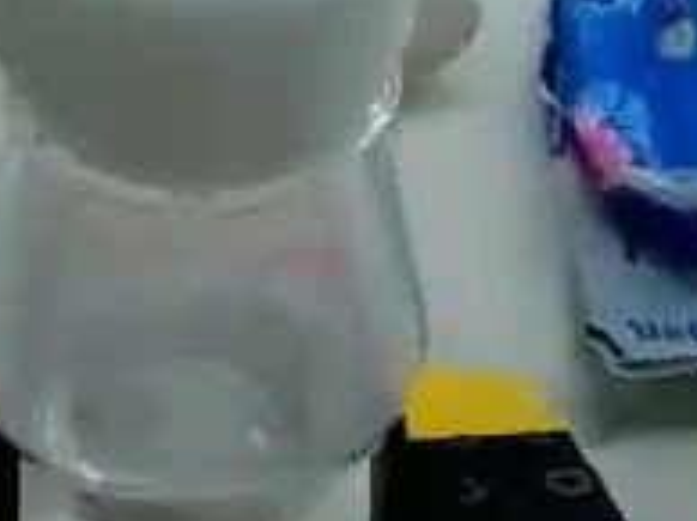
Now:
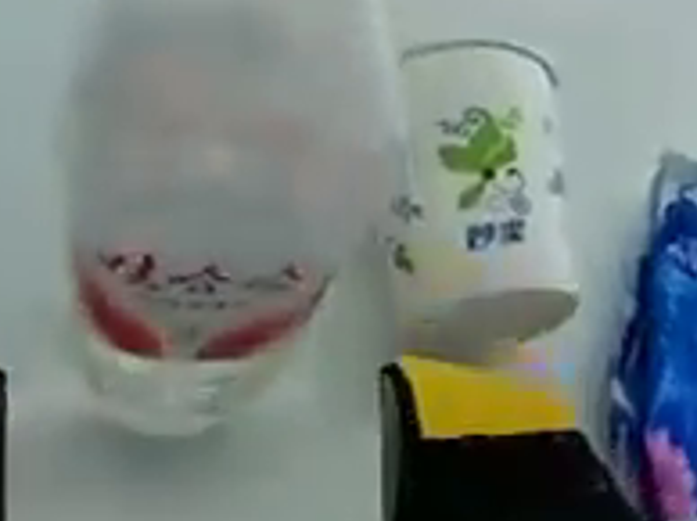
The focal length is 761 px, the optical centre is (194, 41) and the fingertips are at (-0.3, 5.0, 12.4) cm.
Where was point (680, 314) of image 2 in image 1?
[595, 32]
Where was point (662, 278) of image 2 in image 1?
[573, 7]
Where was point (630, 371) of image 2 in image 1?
[555, 79]
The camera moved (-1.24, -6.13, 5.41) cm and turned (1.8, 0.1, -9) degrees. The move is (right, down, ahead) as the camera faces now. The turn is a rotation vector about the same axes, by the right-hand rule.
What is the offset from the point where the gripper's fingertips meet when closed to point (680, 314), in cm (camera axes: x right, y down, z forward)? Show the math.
In image 1: (595, 32)
Lens distortion: too large to triangulate
Depth by eye ~ 19.8 cm
Right of the camera ~ 15.8 cm
Down from the camera ~ 8.8 cm
From the fingertips = (right, down, depth) - fingertips = (15.8, 8.8, 19.8) - (-0.3, 5.0, 12.4) = (16.1, 3.8, 7.4) cm
If I closed now, would that point be between the fingertips? no
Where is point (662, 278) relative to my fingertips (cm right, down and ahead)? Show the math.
In image 1: (573, 7)
Lens distortion: too large to triangulate
Depth by eye ~ 20.9 cm
Right of the camera ~ 15.6 cm
Down from the camera ~ 7.9 cm
From the fingertips = (right, down, depth) - fingertips = (15.6, 7.9, 20.9) - (-0.3, 5.0, 12.4) = (15.9, 2.9, 8.5) cm
If I closed now, would that point be between the fingertips? no
